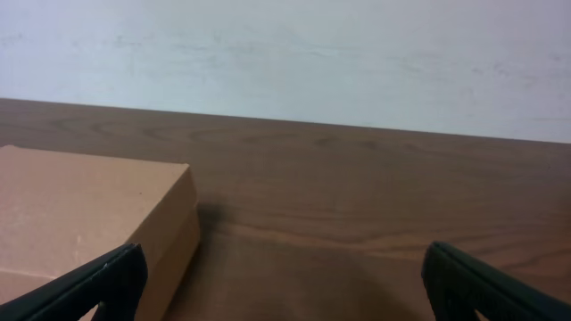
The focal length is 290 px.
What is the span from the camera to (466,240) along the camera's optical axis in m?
0.34

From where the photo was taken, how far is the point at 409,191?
419 millimetres

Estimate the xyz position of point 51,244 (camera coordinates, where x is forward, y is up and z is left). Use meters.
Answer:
(0.180, -0.054, 0.145)

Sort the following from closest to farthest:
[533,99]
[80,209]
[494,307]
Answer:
[494,307], [80,209], [533,99]

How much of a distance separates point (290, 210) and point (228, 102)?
1.053 ft

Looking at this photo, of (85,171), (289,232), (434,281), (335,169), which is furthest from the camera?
(335,169)

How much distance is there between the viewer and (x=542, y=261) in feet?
1.04

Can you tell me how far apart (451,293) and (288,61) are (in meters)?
0.52

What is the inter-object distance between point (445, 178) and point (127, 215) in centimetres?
44.0

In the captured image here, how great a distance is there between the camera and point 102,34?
0.57 m

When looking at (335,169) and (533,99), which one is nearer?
(335,169)

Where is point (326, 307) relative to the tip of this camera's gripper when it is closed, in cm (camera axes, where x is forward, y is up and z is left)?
(16.7, -10.0, -3.9)

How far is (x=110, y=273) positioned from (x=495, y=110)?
68.0 cm

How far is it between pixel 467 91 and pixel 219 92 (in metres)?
0.49

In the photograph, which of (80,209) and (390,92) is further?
(390,92)

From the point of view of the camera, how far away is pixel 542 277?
0.975 ft

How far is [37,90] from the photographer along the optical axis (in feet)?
2.16

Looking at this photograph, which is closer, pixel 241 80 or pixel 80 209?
pixel 80 209

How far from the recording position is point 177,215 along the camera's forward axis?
9.97 inches

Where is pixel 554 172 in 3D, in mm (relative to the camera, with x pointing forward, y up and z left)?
(478, -22, -453)

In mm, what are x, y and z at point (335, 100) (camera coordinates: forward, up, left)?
(584, 119, -107)

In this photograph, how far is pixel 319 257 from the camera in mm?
311

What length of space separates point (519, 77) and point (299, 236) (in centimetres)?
51.5

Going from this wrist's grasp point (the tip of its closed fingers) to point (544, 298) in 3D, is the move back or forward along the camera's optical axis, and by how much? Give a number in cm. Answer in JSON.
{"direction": "back", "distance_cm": 3.6}

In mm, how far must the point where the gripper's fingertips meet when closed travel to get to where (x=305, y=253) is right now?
230

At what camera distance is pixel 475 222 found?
36.7 centimetres

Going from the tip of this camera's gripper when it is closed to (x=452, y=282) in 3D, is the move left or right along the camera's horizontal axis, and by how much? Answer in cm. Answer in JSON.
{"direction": "right", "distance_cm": 4.7}
